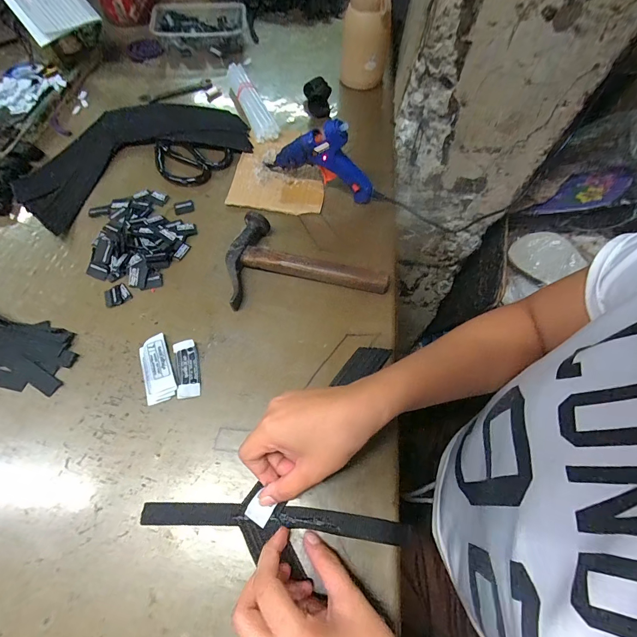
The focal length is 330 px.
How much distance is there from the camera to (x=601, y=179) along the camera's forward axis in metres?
0.66

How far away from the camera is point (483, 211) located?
0.57m

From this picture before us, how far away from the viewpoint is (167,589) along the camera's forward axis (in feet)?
0.84

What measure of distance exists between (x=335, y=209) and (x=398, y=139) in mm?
207

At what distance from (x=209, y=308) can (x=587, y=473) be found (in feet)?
1.15

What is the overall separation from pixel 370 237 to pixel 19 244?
0.44 m

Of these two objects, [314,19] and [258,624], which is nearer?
[258,624]

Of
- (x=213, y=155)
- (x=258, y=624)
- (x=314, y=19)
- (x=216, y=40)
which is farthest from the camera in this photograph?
(x=314, y=19)

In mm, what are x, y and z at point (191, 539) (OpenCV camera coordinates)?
(-104, 180, 271)

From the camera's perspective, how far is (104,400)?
12.73 inches

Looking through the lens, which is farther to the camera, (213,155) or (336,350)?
(213,155)

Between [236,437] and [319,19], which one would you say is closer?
[236,437]

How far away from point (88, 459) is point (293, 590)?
8.19 inches

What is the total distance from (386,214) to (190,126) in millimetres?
331

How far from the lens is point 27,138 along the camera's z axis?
1.608 feet

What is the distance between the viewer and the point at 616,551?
17.1cm

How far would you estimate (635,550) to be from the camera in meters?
0.17

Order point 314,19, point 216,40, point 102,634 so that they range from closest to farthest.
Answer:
point 102,634 < point 216,40 < point 314,19

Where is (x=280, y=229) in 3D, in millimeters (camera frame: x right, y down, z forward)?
(-49, -114, 427)

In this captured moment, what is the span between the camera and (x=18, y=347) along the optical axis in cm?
34.0

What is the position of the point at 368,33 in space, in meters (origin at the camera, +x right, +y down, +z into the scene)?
(0.075, -0.434, 0.512)

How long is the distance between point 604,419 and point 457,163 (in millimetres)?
415

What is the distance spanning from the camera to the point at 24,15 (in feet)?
1.59
